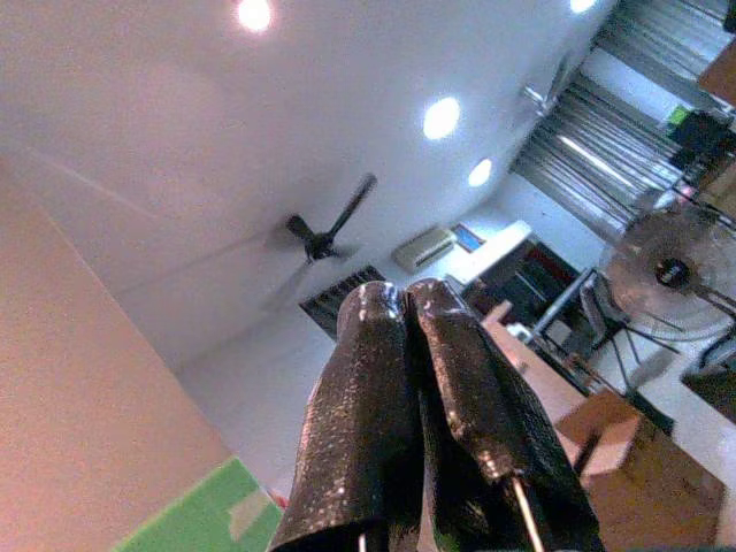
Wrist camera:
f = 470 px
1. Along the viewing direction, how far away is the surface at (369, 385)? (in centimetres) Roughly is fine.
6
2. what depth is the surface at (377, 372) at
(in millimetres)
64
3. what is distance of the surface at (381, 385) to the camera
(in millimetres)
63
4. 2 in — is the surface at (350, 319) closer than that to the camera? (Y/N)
N.
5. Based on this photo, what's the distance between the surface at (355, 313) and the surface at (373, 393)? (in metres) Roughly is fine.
0.02
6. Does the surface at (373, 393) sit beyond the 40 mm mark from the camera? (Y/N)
Y.
